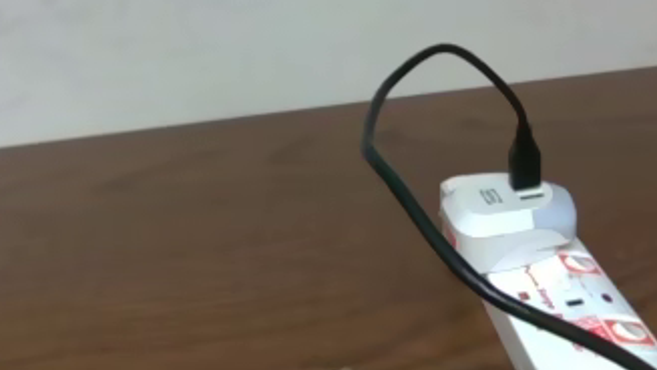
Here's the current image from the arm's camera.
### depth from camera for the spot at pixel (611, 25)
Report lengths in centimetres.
59.5

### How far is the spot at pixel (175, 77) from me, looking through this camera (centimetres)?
58.4

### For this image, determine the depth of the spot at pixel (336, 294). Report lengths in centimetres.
37.4

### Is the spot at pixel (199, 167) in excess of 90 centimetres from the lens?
no

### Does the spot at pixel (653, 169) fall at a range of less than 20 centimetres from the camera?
no

